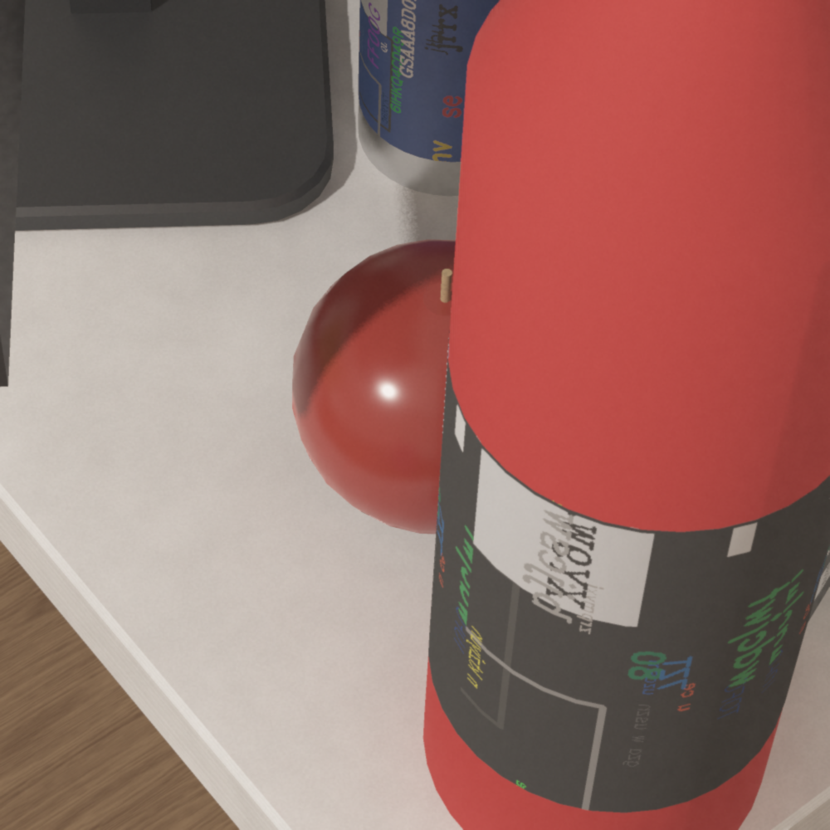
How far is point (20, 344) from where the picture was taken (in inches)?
28.31

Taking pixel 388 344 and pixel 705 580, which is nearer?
pixel 705 580

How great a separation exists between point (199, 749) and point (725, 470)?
0.22 m

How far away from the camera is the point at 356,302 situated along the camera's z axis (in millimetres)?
645

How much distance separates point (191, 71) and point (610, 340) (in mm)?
346

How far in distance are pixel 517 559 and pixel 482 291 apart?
7.2 centimetres

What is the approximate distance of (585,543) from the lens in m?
0.51

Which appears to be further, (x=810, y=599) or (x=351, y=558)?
(x=351, y=558)

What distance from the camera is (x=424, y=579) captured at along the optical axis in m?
0.68

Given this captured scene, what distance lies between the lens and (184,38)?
78.2 centimetres

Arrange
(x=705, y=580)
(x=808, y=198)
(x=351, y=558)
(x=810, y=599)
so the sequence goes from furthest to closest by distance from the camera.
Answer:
(x=351, y=558), (x=810, y=599), (x=705, y=580), (x=808, y=198)

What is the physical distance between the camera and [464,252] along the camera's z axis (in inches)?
19.00

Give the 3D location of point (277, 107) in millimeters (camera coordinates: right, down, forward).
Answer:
(-42, -93, 765)

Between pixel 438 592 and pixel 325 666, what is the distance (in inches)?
3.48

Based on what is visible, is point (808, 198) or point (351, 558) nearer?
point (808, 198)

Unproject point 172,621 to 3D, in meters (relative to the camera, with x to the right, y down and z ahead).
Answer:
(-0.064, 0.054, 0.664)

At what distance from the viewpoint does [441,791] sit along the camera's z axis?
2.074 ft

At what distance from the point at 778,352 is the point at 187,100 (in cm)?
34.8

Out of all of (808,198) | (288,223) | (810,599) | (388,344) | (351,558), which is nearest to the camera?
(808,198)

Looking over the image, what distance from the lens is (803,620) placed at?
0.56 m

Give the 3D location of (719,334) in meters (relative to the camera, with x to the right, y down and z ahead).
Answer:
(0.054, -0.014, 0.449)

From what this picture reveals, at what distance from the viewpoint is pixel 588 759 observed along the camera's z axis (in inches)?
22.47

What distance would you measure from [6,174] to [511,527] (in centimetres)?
14.9
